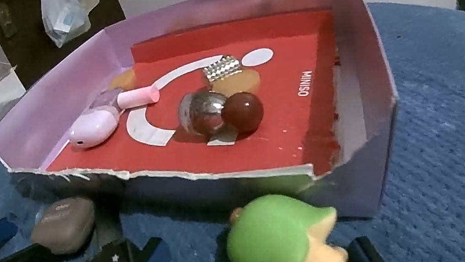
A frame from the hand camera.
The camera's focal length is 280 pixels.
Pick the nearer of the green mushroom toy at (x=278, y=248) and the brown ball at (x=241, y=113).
The green mushroom toy
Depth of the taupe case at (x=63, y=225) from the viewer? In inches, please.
5.6 inches
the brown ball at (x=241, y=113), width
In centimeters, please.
2.7 centimeters
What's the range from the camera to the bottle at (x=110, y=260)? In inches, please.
4.8 inches
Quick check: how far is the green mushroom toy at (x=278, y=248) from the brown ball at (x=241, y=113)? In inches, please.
4.0 inches
